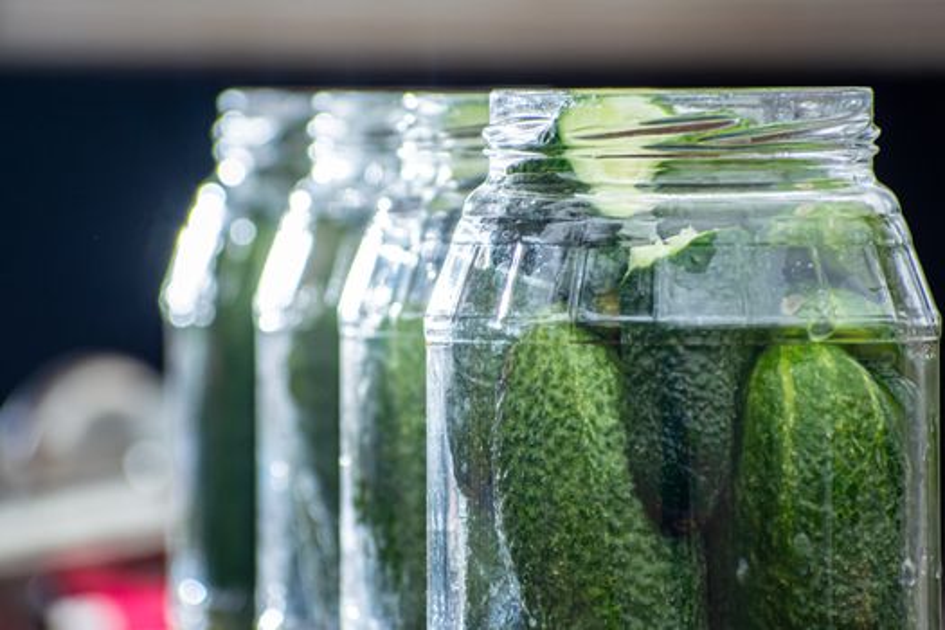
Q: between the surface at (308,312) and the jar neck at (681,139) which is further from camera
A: The surface at (308,312) is the farther one.
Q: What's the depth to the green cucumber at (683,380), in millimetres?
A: Close to 621 millimetres.
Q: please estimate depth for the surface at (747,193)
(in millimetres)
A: It's 632 millimetres away.
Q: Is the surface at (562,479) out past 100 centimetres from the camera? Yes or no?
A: no
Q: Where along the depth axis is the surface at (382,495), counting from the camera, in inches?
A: Somewhere near 28.8 inches.
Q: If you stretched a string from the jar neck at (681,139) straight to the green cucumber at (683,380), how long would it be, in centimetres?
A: My estimate is 5.2 centimetres.
